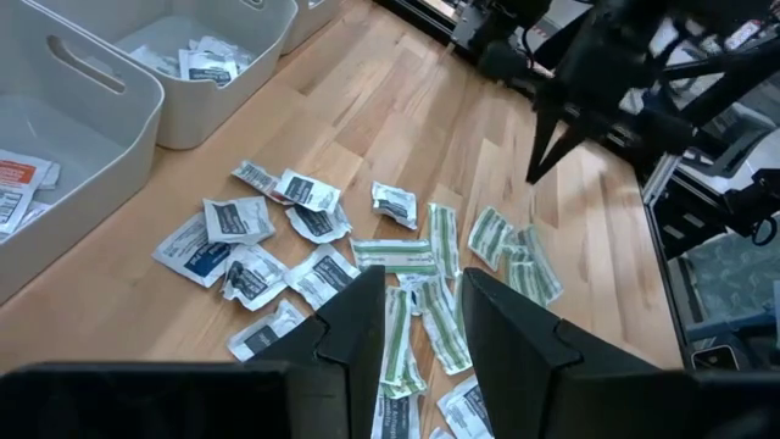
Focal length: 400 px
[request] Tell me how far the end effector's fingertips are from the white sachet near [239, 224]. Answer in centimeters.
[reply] 24.6
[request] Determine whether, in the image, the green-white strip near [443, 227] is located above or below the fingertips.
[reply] above
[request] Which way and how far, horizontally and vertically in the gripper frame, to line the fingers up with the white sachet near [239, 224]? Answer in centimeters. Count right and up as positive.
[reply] [-13.4, -5.4]
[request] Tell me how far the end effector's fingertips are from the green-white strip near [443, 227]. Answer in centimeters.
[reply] 31.8
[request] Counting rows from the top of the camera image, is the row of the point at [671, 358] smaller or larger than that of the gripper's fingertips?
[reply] larger
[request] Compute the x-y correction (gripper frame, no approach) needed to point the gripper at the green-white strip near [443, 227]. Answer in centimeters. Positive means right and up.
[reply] [4.2, -9.3]
